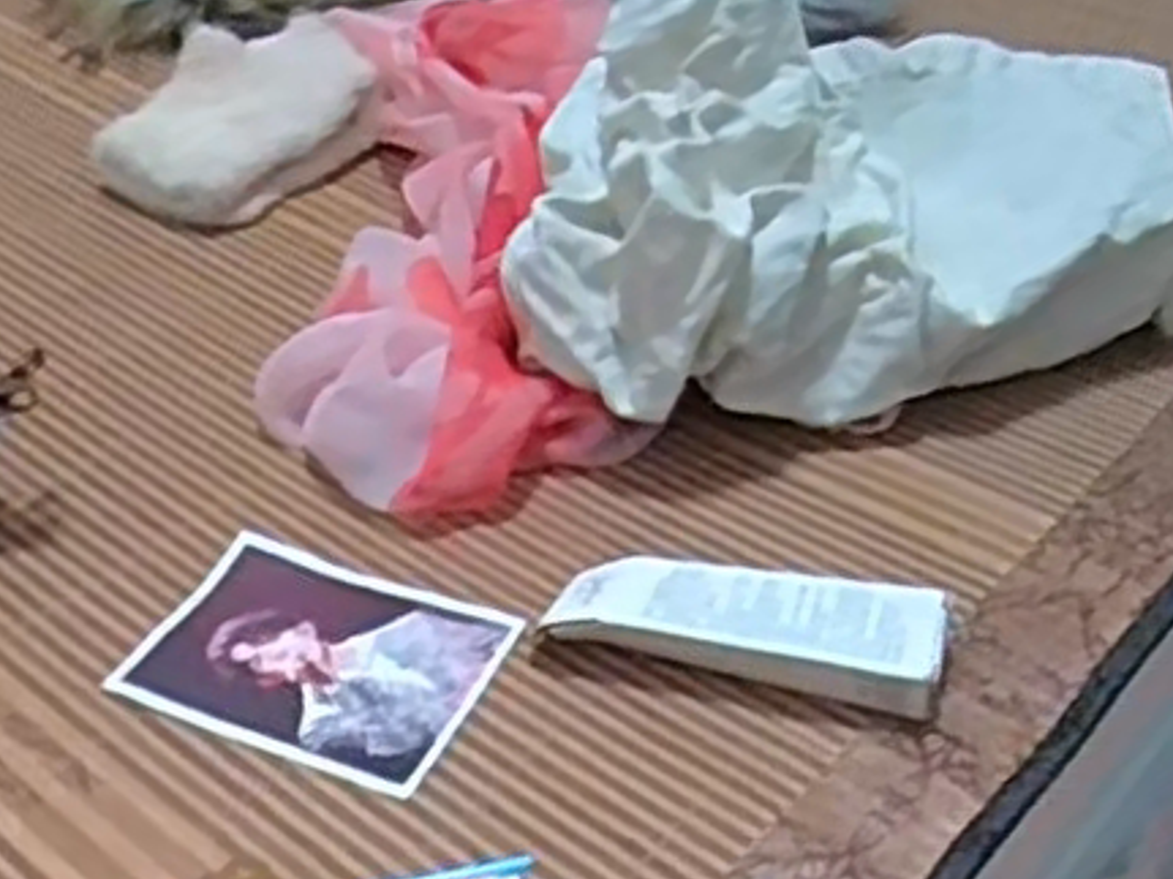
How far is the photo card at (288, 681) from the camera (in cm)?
49.8
